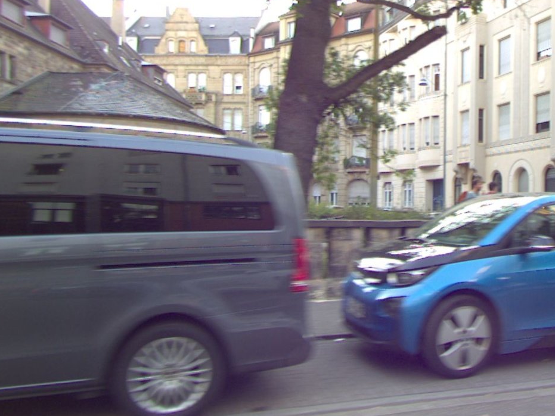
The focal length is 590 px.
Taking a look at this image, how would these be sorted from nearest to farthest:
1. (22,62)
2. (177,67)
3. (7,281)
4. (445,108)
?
(7,281) < (22,62) < (445,108) < (177,67)

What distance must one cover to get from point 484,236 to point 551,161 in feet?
80.6

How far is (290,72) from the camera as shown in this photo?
42.2 feet

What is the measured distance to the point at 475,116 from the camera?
125 ft

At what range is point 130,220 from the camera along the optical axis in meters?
3.95

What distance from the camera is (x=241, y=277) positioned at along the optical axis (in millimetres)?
4001

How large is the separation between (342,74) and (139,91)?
17.5 m

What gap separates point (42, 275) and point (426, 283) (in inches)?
111

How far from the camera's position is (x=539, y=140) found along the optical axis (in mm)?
28300

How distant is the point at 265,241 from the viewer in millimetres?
4090

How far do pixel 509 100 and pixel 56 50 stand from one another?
24.6m

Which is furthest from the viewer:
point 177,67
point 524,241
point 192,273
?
point 177,67

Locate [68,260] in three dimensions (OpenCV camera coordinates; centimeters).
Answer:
(-125, 30, 382)

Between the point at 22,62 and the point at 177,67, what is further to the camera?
the point at 177,67

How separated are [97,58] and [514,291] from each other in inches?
1335

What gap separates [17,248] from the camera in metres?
3.77

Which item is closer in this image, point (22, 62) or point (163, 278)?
point (163, 278)

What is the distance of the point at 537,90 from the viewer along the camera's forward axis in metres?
28.8

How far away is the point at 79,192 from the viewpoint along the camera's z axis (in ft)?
12.8

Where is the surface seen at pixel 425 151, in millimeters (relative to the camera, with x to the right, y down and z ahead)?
(10240, -3768, 39427)

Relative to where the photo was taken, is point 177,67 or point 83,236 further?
point 177,67

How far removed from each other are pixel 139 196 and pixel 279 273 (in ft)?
3.44

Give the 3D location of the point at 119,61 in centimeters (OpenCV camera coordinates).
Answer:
(-947, -868, 3789)
